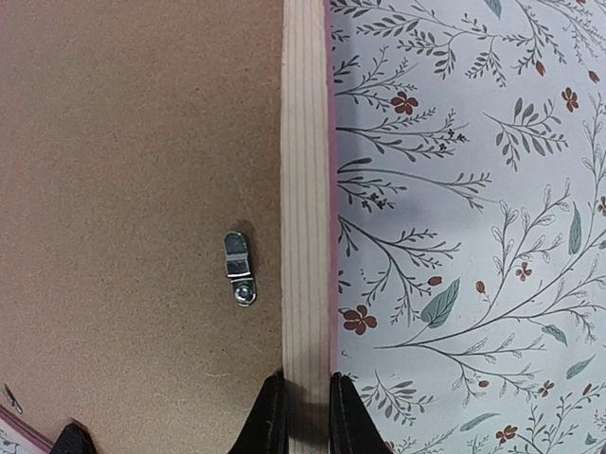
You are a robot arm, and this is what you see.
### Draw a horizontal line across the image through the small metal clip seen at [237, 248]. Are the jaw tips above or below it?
Below

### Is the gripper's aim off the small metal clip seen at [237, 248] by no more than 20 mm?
No

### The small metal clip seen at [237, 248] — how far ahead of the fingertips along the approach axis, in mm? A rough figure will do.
62

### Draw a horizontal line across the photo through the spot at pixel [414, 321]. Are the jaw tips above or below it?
Below

